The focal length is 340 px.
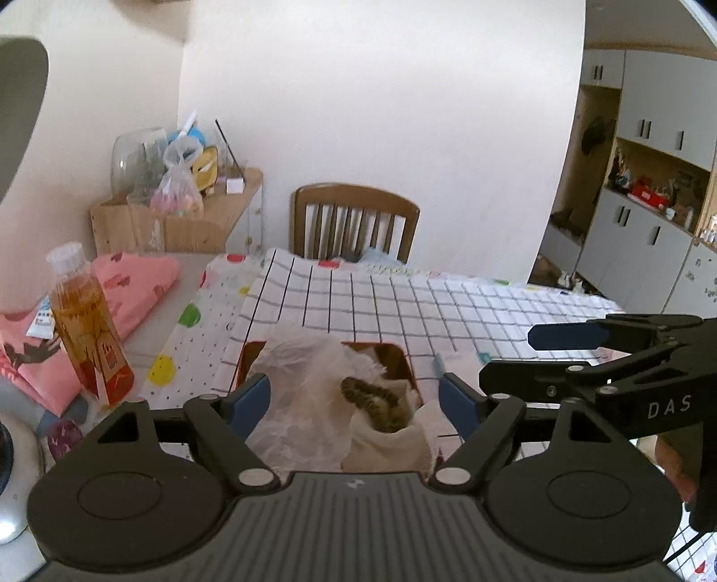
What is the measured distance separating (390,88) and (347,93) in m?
0.16

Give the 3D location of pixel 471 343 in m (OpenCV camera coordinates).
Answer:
(0.185, 0.072, 0.510)

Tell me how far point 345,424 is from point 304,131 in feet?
3.60

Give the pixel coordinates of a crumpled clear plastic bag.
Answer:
(300, 403)

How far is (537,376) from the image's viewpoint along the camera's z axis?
12.8 cm

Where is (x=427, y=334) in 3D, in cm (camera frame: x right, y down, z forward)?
(11.3, 5.7, 51.9)

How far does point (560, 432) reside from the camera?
67mm

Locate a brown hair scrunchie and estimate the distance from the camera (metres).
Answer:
(372,396), 0.307 metres

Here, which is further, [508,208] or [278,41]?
[508,208]

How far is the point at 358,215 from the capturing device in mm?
1238

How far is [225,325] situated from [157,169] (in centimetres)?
45.9

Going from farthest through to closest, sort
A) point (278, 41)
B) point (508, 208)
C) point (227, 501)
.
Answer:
1. point (508, 208)
2. point (278, 41)
3. point (227, 501)

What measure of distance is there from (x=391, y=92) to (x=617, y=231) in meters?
2.13

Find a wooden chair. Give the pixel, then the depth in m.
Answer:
(354, 220), 1.246 m

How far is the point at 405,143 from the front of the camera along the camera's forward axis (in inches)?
45.62

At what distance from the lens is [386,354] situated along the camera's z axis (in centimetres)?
39.0

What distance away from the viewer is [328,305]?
54.7 cm

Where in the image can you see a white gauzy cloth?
[390,448]

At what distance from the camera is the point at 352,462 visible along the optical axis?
263mm

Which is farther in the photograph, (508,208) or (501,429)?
(508,208)

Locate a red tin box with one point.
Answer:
[406,356]

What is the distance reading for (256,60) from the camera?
3.051 ft

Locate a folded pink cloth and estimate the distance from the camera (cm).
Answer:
(135, 282), 48.6 cm
